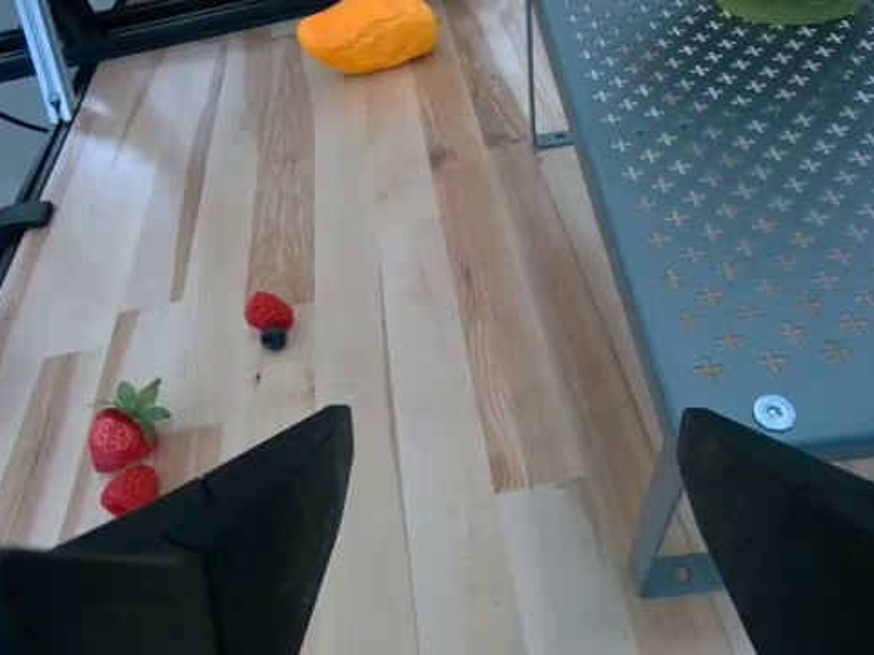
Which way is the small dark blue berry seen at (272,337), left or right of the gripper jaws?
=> Left
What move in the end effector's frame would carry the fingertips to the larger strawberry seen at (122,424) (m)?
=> Left by 0.19 m; down by 0.10 m; forward by 0.17 m
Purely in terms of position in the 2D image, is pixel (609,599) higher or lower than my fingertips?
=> Lower
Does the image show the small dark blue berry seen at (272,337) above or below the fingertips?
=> Above
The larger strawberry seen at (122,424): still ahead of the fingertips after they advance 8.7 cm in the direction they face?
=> Yes
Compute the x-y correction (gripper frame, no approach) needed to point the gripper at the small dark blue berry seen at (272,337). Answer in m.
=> Left by 0.12 m; down by 0.07 m
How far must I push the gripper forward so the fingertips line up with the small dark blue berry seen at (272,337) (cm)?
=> 23 cm
